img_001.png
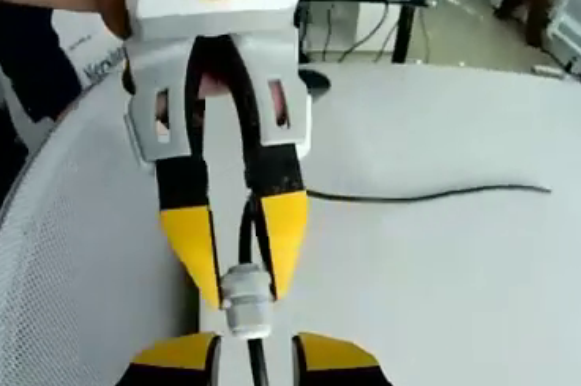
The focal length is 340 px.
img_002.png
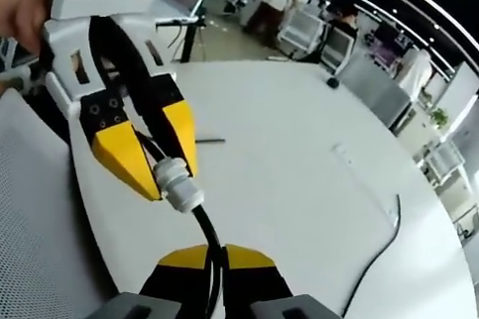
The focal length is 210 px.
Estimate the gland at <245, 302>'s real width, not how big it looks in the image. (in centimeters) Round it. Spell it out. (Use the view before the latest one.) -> two centimetres
